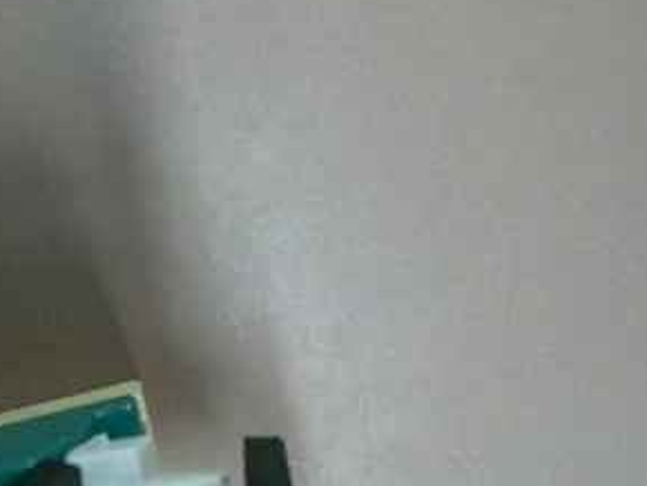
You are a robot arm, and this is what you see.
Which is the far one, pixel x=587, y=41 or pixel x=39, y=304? Pixel x=587, y=41.
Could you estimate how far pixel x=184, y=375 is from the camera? 7.9 in.
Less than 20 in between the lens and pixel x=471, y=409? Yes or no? Yes.
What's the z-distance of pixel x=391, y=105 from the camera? 8.3 in.
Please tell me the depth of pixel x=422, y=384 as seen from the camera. 8.4 in.
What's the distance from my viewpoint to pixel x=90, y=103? 7.7 in.
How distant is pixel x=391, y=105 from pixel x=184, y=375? 3.2 in.
